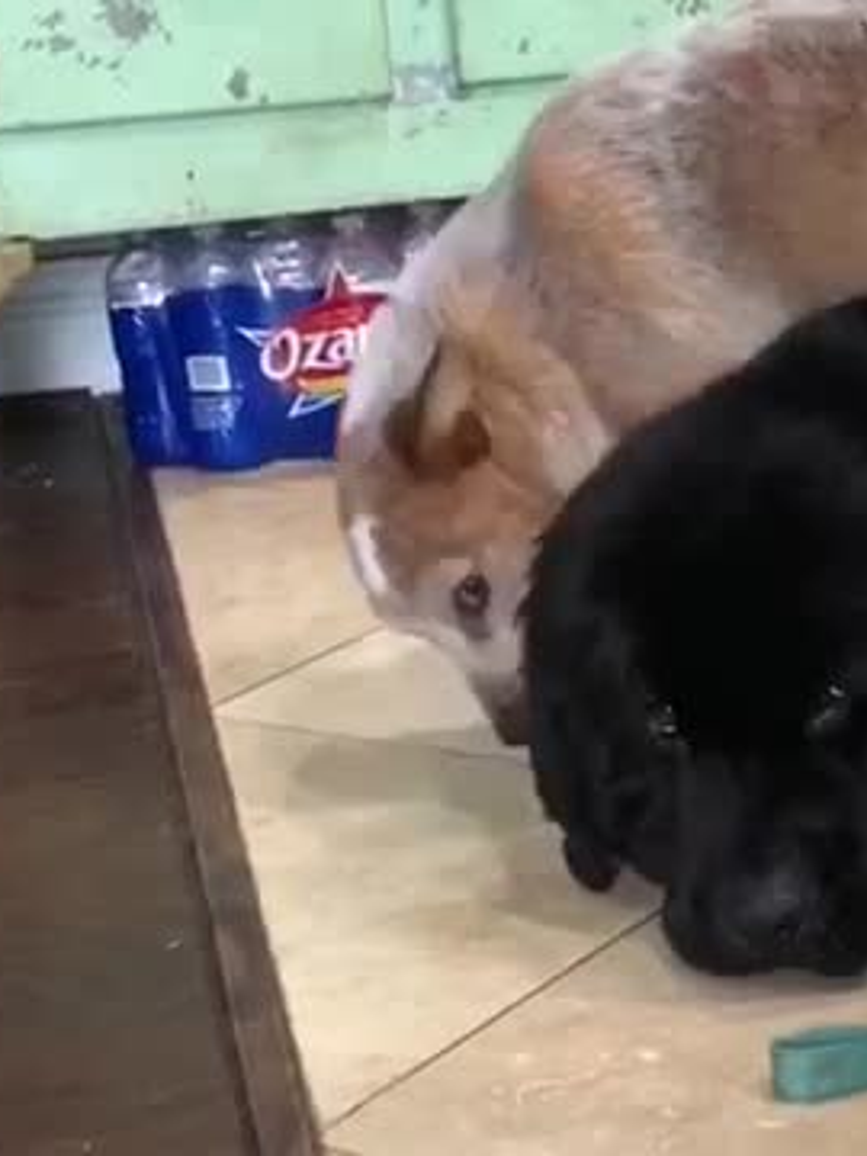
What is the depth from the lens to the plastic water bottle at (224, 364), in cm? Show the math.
Edges: (205, 227), (225, 470)
True size across the view: about 24.3 cm
Size in the image = sqrt((225 - 205)^2 + (470 - 227)^2) = 244 px
Focal length: about 2740 px
Distance = focal length * true size / size in the image = 2740 * 24.3 / 244 = 272.9 cm
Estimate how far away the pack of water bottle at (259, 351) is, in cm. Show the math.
Edges: (138, 458), (453, 205)
True size across the view: about 40.4 cm
Size in the image = sqrt((453 - 138)^2 + (458 - 205)^2) = 404 px
Distance = focal length * true size / size in the image = 2740 * 40.4 / 404 = 274.0 cm
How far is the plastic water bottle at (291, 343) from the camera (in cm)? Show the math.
Edges: (285, 220), (304, 458)
True size across the view: about 23.9 cm
Size in the image = sqrt((304 - 285)^2 + (458 - 220)^2) = 239 px
Distance = focal length * true size / size in the image = 2740 * 23.9 / 239 = 274.0 cm
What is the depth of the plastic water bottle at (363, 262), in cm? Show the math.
Edges: (363, 211), (363, 294)
True size across the view: about 8.5 cm
Size in the image = 294 - 211 = 83 px
Distance = focal length * true size / size in the image = 2740 * 8.5 / 83 = 280.6 cm
